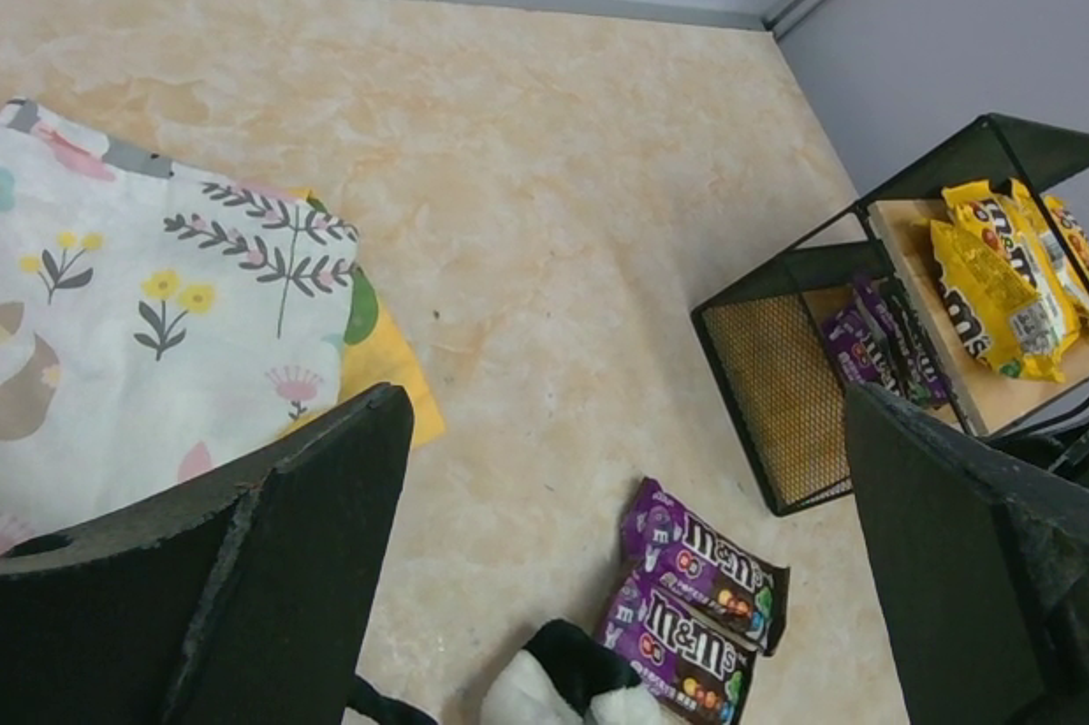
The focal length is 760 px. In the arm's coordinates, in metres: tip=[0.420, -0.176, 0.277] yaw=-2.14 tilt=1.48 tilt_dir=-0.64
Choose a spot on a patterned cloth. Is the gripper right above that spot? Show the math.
Patterned cloth: pixel (111, 301)
Where the gripper would land: (278, 619)
Offset right in the image ~ -0.101 m
Offset up in the image ~ 0.105 m
Image right, in the arm's axes = (cos(yaw), sin(yaw)) = (cos(-2.14), sin(-2.14)) = (-0.539, -0.842)
Image up, in the arm's axes = (-sin(yaw), cos(yaw)) = (0.842, -0.539)
Move = offset right * image right + offset up * image up = -0.101 * (-0.539, -0.842) + 0.105 * (0.842, -0.539) = (0.143, 0.028) m
New position = tip + move = (0.420, -0.176) + (0.143, 0.028) = (0.563, -0.148) m
Length of the move = sqrt(0.143**2 + 0.028**2) = 0.146 m
Lined up (within 0.02 m)? 0.146 >= 0.02, so no
